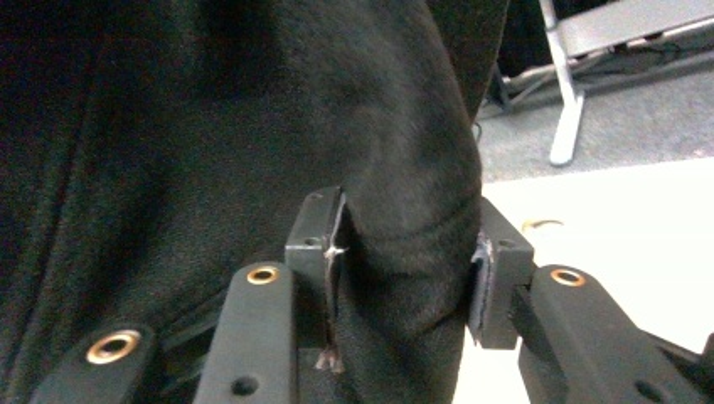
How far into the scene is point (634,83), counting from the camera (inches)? The z-distance from the camera to point (634,83) is 59 in.
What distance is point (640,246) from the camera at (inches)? The distance between the lens and point (640,246) is 14 in.
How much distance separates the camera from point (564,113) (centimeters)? The depth of point (564,113) is 155 cm.
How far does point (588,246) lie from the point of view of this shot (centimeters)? In this image, the depth of point (588,246) is roughly 39 cm.
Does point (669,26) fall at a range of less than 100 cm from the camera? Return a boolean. False
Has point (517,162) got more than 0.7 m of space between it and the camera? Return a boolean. True
